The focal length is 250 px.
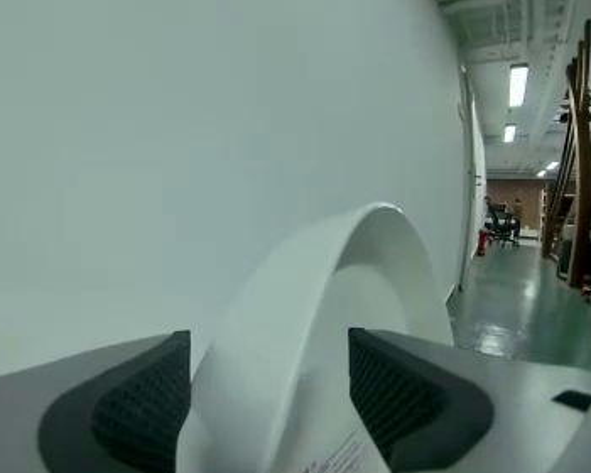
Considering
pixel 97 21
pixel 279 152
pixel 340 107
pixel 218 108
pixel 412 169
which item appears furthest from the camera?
pixel 412 169

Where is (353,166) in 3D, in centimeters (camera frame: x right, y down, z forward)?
(10.4, -12.3, 43.6)

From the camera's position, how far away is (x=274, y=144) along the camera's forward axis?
29.8cm

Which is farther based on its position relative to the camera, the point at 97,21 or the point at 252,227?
the point at 252,227

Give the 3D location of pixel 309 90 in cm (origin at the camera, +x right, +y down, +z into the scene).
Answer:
(2.4, -21.0, 33.3)

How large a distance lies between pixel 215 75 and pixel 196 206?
14.0 cm

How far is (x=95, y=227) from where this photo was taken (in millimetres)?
170

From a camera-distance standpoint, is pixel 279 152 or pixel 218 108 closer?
pixel 218 108

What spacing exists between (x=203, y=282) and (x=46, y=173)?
0.175 metres

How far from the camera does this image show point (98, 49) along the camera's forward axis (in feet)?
0.460

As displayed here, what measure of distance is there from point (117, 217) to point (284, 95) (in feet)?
0.806

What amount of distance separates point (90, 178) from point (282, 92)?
0.245 meters

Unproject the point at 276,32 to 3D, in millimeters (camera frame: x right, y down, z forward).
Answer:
(-21, -265, 272)

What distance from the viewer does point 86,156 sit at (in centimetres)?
15.5

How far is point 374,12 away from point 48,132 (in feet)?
2.240

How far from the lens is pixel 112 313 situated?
0.616 ft

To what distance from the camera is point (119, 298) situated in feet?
0.627

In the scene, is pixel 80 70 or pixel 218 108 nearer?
pixel 80 70

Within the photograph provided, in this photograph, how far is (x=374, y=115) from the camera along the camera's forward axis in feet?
1.569

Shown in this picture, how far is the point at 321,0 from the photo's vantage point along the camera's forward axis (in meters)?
0.329

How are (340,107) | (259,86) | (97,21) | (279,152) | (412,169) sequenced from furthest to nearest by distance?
1. (412,169)
2. (340,107)
3. (279,152)
4. (259,86)
5. (97,21)

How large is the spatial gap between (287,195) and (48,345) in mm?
300

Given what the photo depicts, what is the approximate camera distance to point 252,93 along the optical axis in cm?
26.2
